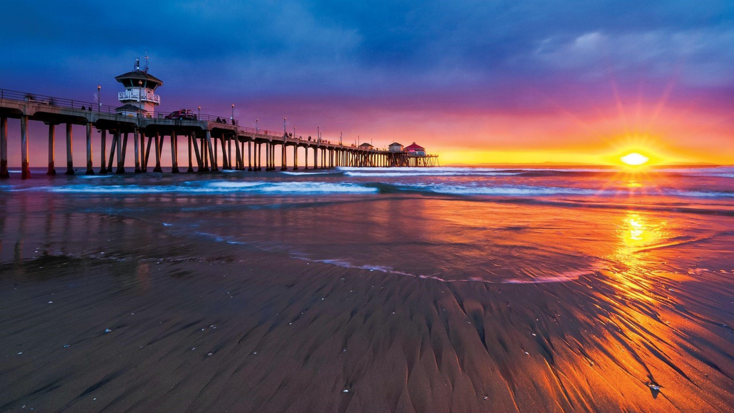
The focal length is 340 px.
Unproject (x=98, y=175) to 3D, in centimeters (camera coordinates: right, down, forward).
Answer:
(-2601, -304, 3322)

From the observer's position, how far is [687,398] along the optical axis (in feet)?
6.06

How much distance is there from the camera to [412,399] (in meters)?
1.81

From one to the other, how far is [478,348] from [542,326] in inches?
27.1

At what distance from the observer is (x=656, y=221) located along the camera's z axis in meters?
8.39

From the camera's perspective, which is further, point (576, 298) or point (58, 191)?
point (58, 191)

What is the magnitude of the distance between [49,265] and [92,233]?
2.49m

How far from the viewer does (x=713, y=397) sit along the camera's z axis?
6.07 feet

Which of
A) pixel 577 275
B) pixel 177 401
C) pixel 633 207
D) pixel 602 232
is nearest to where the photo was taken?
pixel 177 401

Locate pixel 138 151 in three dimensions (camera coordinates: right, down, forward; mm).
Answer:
(-23204, -5541, 34844)

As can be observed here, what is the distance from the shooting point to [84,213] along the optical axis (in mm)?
9219

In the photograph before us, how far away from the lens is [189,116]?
37.2 m

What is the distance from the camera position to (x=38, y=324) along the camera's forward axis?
2.59 m

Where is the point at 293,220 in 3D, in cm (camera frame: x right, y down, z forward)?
(-177, 35, 827)

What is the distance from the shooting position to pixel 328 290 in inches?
135

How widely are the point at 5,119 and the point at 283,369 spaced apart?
34445 millimetres

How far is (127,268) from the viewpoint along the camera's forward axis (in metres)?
4.16

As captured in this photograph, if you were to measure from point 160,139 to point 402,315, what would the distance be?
4875 cm

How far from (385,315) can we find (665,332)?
212 centimetres

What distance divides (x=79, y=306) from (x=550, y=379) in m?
3.68

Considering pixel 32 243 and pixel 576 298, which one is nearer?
pixel 576 298

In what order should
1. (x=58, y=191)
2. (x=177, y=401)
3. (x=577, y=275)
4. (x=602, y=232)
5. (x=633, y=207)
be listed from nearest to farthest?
(x=177, y=401)
(x=577, y=275)
(x=602, y=232)
(x=633, y=207)
(x=58, y=191)

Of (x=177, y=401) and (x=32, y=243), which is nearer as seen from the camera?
(x=177, y=401)
